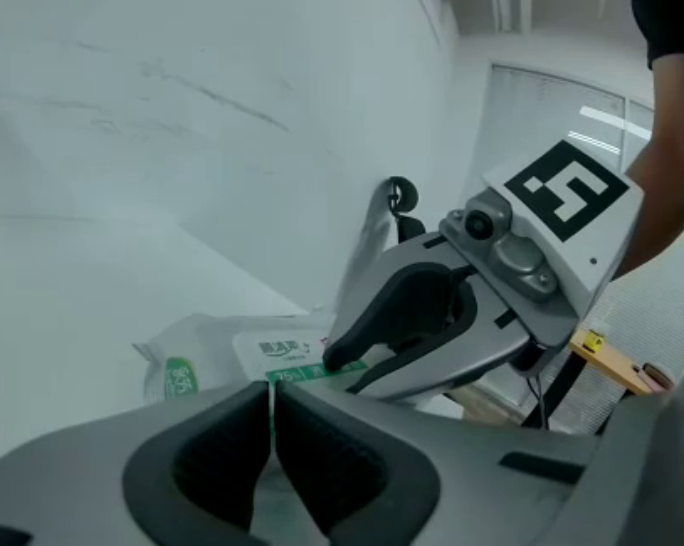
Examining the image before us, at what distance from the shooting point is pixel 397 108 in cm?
129.0

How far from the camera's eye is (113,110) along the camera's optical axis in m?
0.298

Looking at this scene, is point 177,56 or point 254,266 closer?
point 177,56

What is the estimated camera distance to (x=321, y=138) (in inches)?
34.33

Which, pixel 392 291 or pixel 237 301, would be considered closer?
pixel 392 291

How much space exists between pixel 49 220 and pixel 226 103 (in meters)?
0.483

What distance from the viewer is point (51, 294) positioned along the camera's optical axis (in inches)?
5.86

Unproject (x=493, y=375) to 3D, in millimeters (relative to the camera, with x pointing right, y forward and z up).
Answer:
(1534, 2391, -1002)

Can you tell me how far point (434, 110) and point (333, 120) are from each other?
1.345 metres

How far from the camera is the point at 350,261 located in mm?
1510

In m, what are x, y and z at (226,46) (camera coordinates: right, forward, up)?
(-0.245, 0.436, 0.553)

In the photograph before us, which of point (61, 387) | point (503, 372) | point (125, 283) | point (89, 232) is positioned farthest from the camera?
point (503, 372)

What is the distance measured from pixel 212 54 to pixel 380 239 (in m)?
1.488

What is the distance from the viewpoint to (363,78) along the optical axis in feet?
3.106

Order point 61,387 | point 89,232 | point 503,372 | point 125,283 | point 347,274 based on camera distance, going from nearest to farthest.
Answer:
point 61,387 < point 125,283 < point 89,232 < point 347,274 < point 503,372

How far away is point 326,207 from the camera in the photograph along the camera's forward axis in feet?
3.527

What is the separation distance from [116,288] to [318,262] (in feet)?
3.246

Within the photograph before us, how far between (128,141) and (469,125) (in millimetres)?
2507

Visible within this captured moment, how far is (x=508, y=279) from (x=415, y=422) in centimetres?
11.1

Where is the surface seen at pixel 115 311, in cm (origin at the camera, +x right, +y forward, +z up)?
(-22.0, 18.5, -4.2)

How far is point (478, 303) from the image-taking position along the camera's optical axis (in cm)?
14.6

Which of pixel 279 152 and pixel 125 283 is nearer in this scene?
pixel 125 283

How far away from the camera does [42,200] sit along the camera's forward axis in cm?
24.3
